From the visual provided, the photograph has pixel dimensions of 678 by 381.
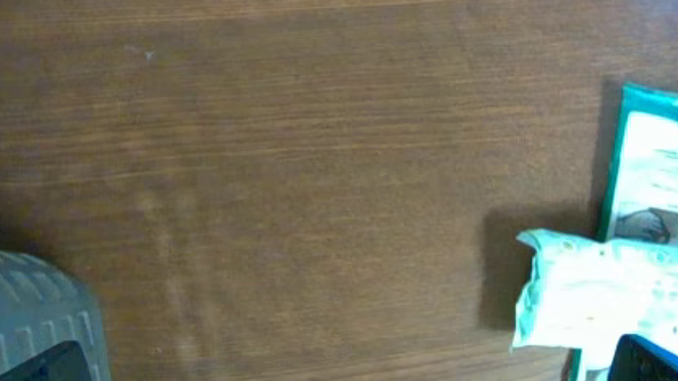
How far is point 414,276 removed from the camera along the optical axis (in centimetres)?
36.0

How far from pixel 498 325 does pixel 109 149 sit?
0.964 feet

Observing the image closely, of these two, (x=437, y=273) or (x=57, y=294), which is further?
(x=437, y=273)

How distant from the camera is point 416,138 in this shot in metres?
0.369

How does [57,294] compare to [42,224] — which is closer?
[57,294]

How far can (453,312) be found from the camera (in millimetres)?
357

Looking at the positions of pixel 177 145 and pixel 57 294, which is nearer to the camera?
pixel 57 294

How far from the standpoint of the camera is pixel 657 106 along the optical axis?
0.355 meters

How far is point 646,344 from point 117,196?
0.345m

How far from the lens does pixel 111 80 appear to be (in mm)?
373

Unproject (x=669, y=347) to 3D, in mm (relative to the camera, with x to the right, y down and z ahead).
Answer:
(206, 98, 321)

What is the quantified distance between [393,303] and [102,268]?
0.651 feet

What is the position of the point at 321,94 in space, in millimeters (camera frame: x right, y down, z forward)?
(-12, -68, 372)

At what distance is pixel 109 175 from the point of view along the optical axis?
36.7cm

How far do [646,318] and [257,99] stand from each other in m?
0.291

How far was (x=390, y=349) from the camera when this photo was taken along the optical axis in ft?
1.166

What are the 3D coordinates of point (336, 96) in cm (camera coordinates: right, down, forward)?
(-0.2, -6.6, 37.1)

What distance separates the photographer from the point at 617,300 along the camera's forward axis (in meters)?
0.321

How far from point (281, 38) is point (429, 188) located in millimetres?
150

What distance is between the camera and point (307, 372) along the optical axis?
35.4 cm

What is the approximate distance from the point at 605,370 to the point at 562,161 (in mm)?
144
